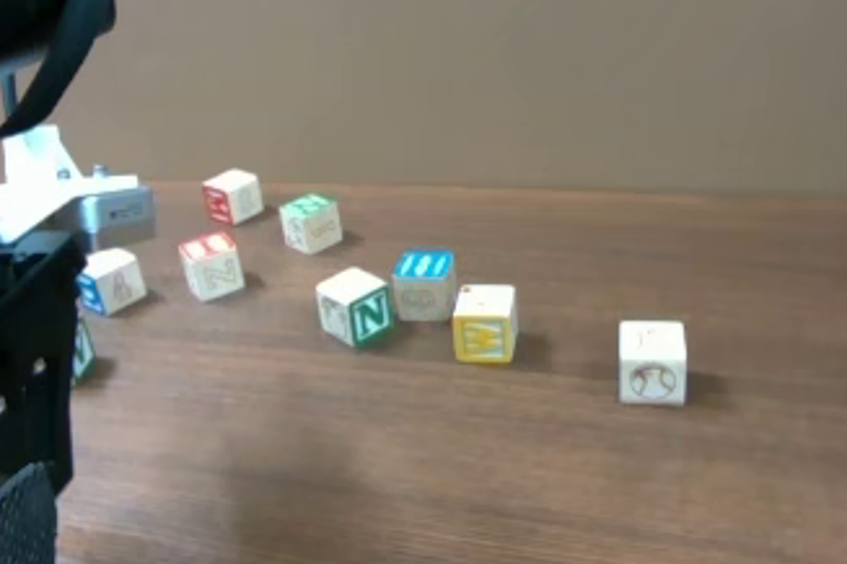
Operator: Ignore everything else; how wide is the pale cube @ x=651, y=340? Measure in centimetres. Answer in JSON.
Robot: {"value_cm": 3.0}
